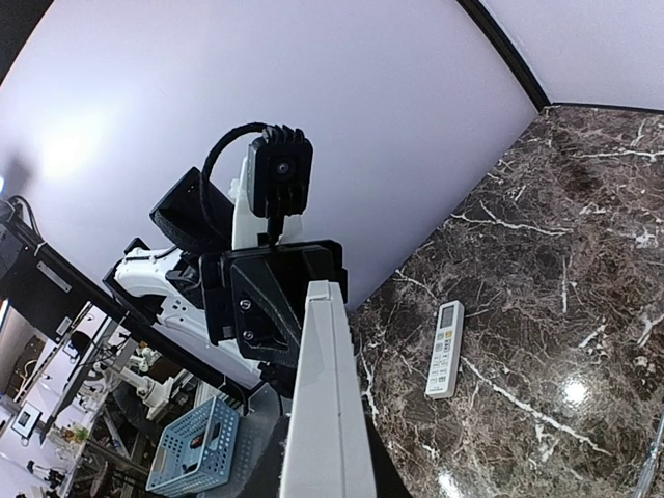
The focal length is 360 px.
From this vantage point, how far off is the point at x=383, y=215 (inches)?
about 28.2 in
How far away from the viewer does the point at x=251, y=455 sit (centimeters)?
about 64.0 cm
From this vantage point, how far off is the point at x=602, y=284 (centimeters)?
about 33.4 cm
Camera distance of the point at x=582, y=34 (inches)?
about 16.6 in
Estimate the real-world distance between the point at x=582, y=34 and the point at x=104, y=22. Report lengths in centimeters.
about 87.7 cm
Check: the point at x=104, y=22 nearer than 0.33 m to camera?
no
